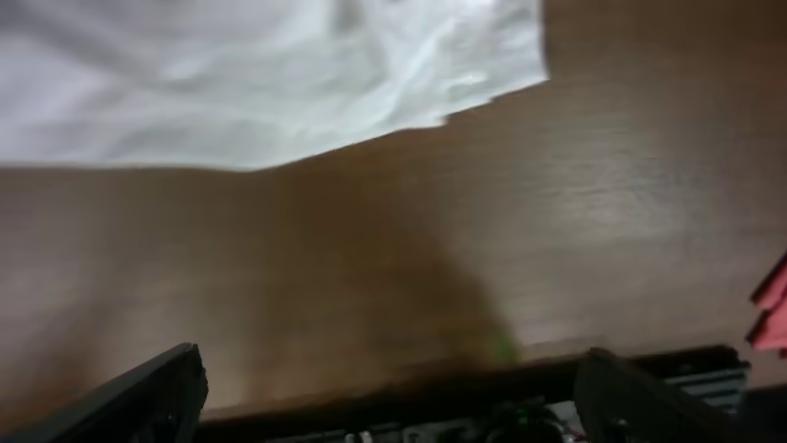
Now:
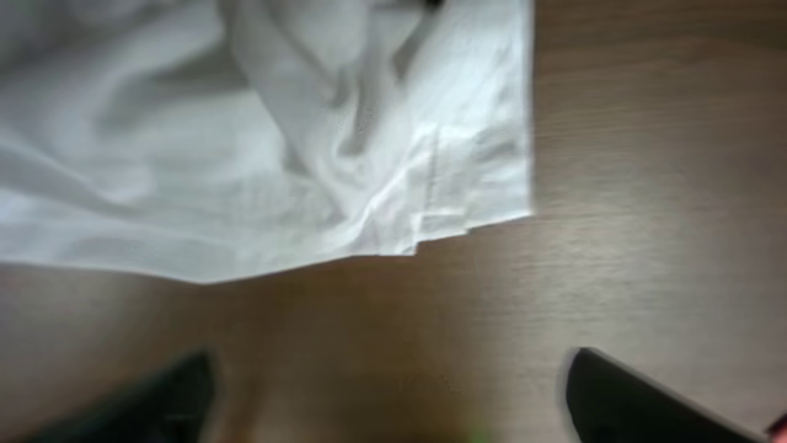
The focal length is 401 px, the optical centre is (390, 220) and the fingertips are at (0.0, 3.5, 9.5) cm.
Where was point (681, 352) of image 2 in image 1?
[678, 221]
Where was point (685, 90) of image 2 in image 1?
out of view
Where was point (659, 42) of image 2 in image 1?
out of view
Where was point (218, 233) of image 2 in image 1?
[267, 110]
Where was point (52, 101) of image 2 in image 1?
out of view
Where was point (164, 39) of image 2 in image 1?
out of view
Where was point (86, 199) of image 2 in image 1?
[148, 79]
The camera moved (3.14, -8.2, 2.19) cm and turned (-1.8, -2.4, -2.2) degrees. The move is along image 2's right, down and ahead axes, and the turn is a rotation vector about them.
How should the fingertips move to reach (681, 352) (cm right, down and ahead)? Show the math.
In image 1: (678, 221)
Lens distortion: small
With the camera's turn undone = (678, 221) rotated by (1.8, 2.4, 2.2) degrees = (704, 220)
Disparity in y = 220 - 352 = -132 px
Pixels from centre = 220 - 220 = 0 px
Depth = (focal length * move down - pixels from centre * move ahead) / disparity = (401 * (-8.2) - 0 * 2.19) / (-132) = (-3288.2 - 0) / (-132) = -3288.2 / (-132) = 24.9 cm
Right of the camera: about 18.4 cm
Down from the camera: about 8.3 cm
From the fingertips = (right, down, depth) - fingertips = (18.4, 8.3, 24.9) - (0.0, 3.5, 9.5) = (18.4, 4.8, 15.4) cm
Between the fingers? no
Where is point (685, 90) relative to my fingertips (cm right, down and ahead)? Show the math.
In image 1: out of view, so can't triangulate
Estimated depth: about 17.6 cm
Right of the camera: about 13.2 cm
Down from the camera: about -5.8 cm
From the fingertips = (right, down, depth) - fingertips = (13.2, -5.8, 17.6) - (0.0, 3.5, 9.5) = (13.2, -9.3, 8.1) cm
Between the fingers? no
